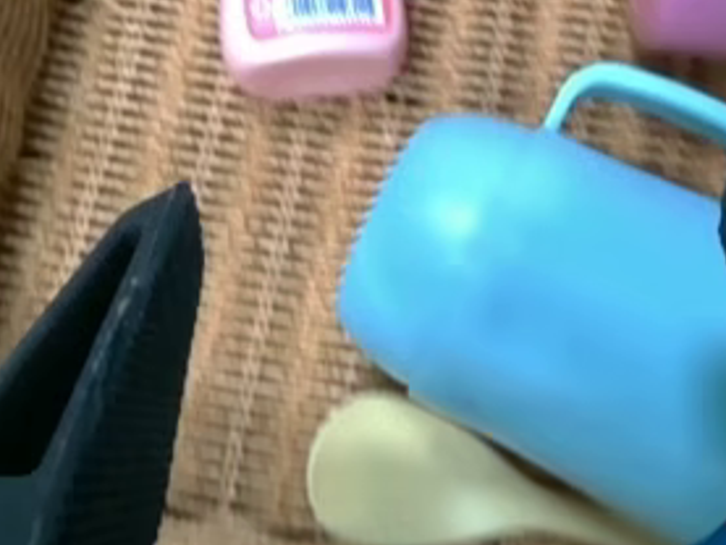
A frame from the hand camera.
From where the picture was taken, the blue mug @ (580, 339) is about 0.185 metres away.
The direct distance between the blue mug @ (580, 339) and the cream spoon @ (449, 496) works out to 0.067 metres.
Of the spot at (98, 472) and the spot at (680, 451), the camera is closer to the spot at (98, 472).
The spot at (368, 389) and the spot at (137, 305) differ in depth, and the closer of them is the spot at (137, 305).
From the lens, the cream spoon @ (449, 496) is about 0.229 metres away.
